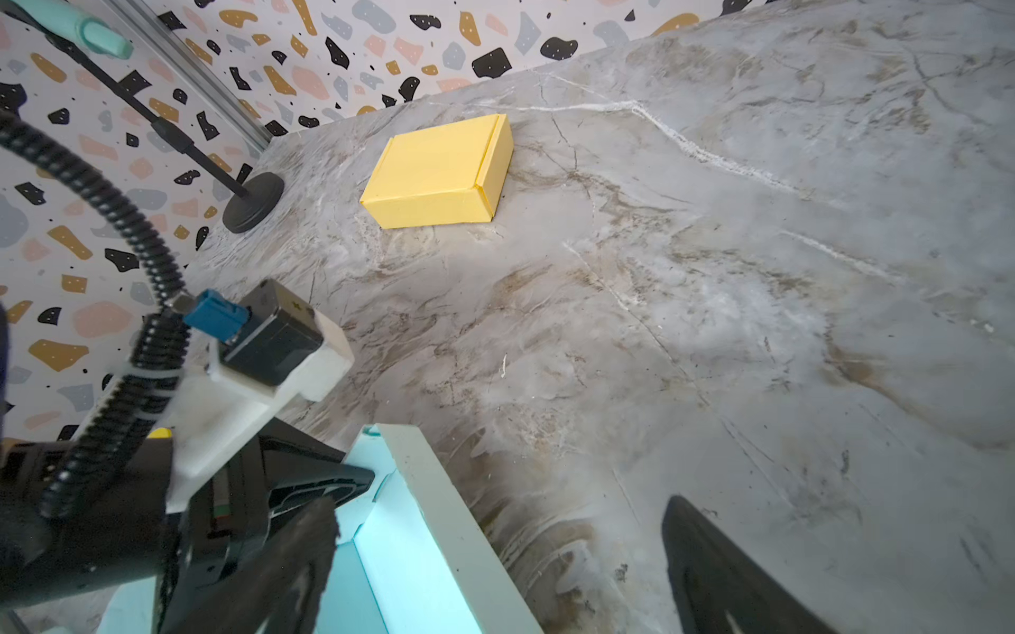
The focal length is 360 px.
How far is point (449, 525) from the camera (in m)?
0.190
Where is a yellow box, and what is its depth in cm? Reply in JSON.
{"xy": [439, 177], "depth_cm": 36.5}
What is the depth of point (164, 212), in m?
0.622
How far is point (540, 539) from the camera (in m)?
0.222
